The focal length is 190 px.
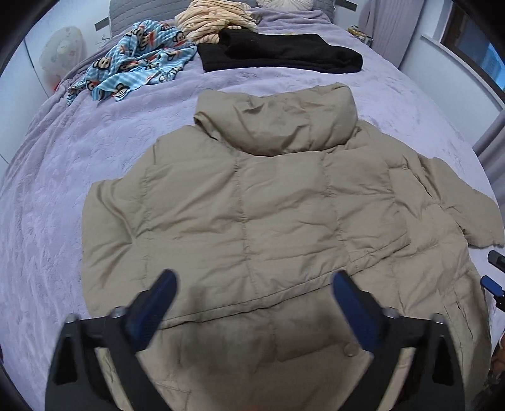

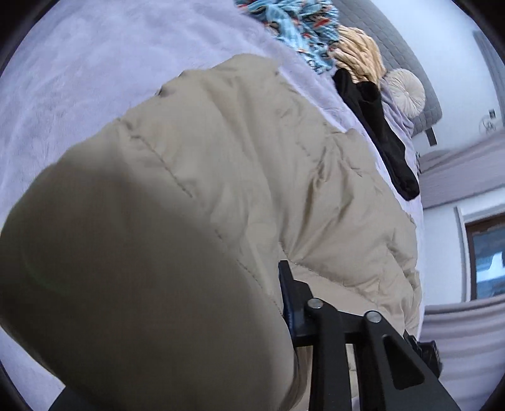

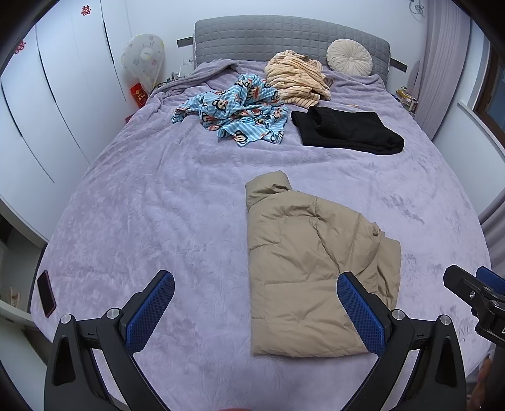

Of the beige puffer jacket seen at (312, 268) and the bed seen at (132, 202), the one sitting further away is the bed.
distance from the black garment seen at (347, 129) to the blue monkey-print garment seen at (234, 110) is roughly 45 cm
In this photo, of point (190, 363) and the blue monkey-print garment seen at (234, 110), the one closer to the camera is point (190, 363).
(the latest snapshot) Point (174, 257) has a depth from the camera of 41 cm.
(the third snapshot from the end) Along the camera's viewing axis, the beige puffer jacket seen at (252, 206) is 19 cm out.
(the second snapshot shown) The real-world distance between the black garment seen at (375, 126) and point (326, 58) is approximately 23 cm.
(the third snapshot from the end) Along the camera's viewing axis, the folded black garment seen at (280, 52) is 39 cm out.
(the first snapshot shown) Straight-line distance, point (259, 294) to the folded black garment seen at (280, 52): 56 cm.
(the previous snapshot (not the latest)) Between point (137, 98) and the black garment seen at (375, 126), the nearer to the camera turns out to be point (137, 98).
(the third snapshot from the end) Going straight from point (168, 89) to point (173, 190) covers 28 cm.
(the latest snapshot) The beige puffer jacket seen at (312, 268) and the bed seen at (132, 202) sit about 51 cm from each other.
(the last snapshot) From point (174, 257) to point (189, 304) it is 12 cm.
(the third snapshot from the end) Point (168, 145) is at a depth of 21 cm.
